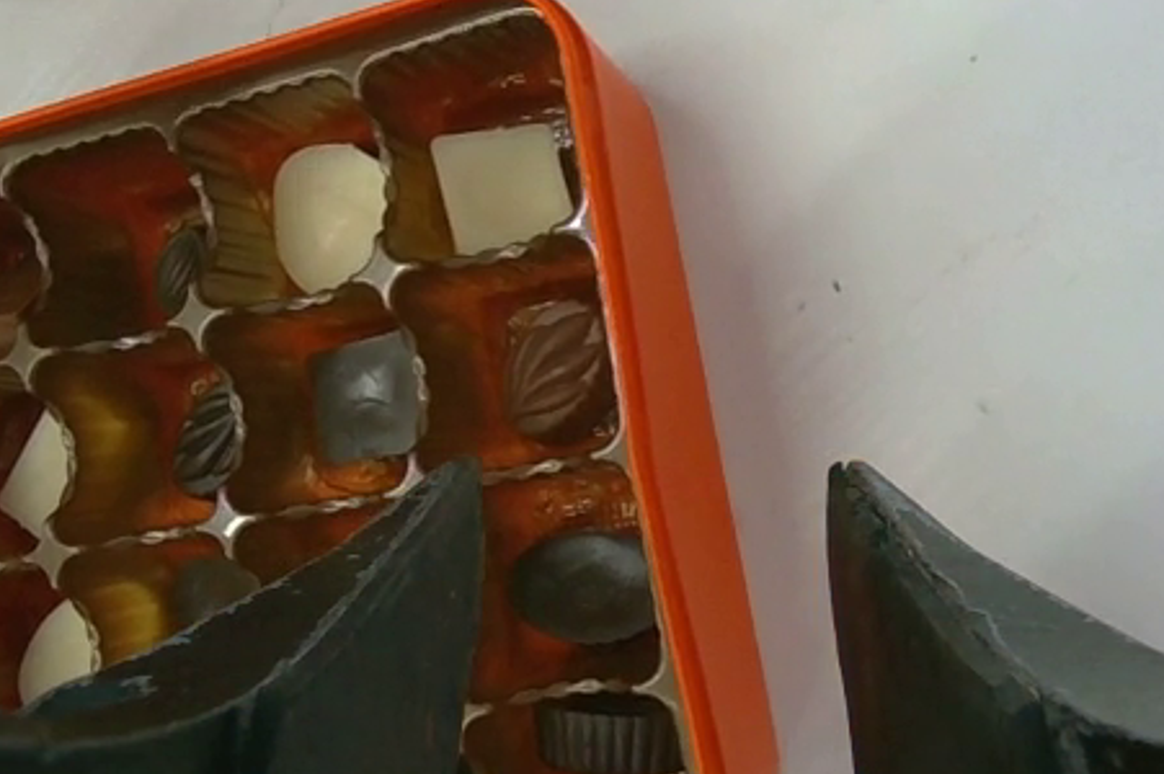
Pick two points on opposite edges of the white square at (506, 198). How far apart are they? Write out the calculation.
Real span ~ 2.5 cm
Opposite edges: (490, 129), (517, 240)
Apparent span = sqrt((517 - 490)**2 + (240 - 129)**2) = 114 px
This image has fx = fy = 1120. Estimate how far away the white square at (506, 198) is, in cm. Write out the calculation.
Distance from the camera = focal length * real span / apparent span = 1120 * 2.5 / 114 = 24.6 cm
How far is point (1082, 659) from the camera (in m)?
0.08
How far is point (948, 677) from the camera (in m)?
0.09
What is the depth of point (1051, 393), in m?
0.24
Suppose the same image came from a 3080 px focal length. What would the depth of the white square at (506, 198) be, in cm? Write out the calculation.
Distance from the camera = focal length * real span / apparent span = 3080 * 2.5 / 114 = 67.5 cm
